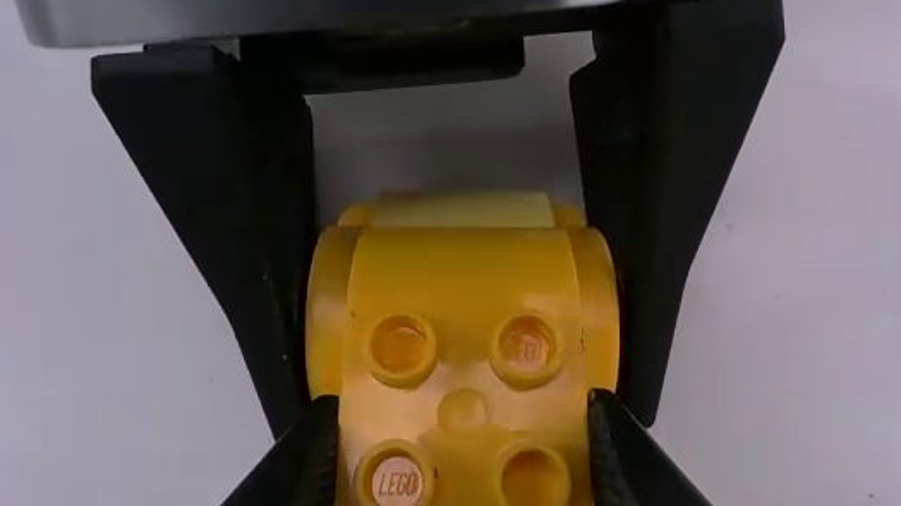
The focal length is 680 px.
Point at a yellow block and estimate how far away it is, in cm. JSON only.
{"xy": [460, 340], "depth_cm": 8.9}
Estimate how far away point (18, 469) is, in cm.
13.2
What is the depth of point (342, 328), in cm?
9.5
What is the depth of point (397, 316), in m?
0.088
